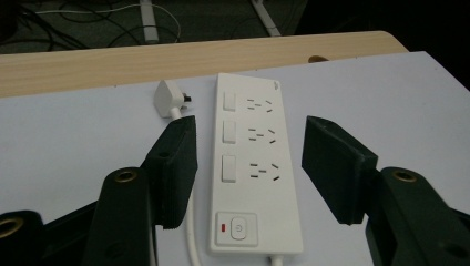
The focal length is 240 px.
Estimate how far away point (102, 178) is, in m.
0.24
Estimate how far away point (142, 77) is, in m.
0.34
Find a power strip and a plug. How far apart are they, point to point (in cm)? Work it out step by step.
Power strip: pixel (255, 222), depth ≈ 21.8 cm
Plug: pixel (170, 99), depth ≈ 26.9 cm
Offset across the image ≈ 15.0 cm
Depth offset = 26.9 − 21.8 = 5.1 cm
Total distance = √(offset across the image² + depth offset²) = √(15.0² + 5.1²) = 15.8 cm
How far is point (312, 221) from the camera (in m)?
0.25
